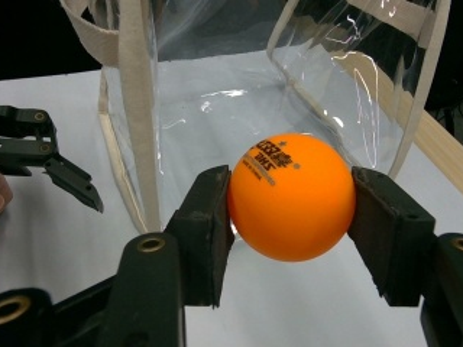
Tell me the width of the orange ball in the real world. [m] 0.032 m
